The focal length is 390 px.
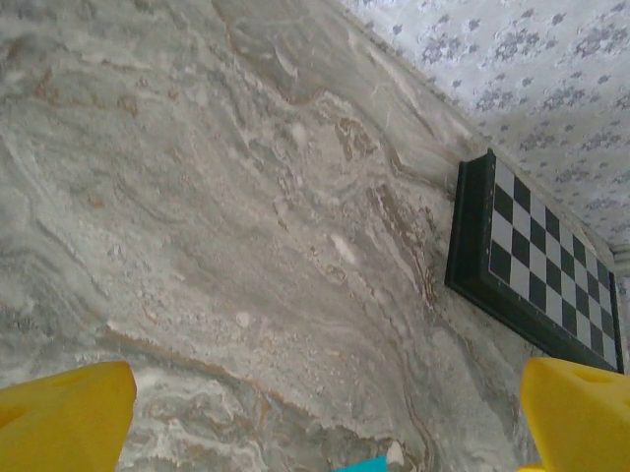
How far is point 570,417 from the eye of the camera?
2.98 inches

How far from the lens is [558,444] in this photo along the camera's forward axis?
3.13 inches

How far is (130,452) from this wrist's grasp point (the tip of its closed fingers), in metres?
0.183

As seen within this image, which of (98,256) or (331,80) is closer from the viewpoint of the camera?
(98,256)

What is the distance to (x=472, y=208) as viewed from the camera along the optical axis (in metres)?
0.444

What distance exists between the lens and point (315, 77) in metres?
0.378

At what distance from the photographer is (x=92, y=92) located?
0.815 ft

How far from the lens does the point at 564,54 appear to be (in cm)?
44.9

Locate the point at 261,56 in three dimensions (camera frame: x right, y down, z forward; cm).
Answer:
(-5.2, -16.1, 34.3)

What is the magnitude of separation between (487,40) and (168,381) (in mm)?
480

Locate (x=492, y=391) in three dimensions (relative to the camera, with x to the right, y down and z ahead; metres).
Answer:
(0.191, 0.172, 0.424)

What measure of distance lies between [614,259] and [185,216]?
2.973 ft

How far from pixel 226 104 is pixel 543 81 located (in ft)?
1.346

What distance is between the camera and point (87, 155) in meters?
0.238

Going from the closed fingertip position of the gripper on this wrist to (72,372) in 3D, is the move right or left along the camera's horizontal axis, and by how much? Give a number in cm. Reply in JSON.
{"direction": "left", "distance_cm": 5.6}

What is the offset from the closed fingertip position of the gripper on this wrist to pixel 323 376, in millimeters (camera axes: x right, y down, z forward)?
(1, 74, 208)

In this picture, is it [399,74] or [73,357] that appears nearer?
[73,357]

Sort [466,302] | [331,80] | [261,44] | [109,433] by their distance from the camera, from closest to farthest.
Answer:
[109,433] → [261,44] → [331,80] → [466,302]

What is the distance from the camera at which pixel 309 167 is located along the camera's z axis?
1.131 feet

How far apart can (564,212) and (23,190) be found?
741 millimetres

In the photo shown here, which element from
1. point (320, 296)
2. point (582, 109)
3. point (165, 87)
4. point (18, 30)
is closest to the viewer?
point (18, 30)

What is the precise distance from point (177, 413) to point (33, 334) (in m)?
0.091

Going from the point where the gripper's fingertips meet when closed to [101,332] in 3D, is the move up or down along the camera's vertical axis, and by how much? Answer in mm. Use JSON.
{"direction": "down", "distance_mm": 20}

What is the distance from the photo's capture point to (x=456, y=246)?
1.421 feet

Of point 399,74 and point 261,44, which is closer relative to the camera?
point 261,44

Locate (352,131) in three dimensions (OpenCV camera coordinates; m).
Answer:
(0.033, -0.107, 0.391)

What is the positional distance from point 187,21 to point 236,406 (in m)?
0.294
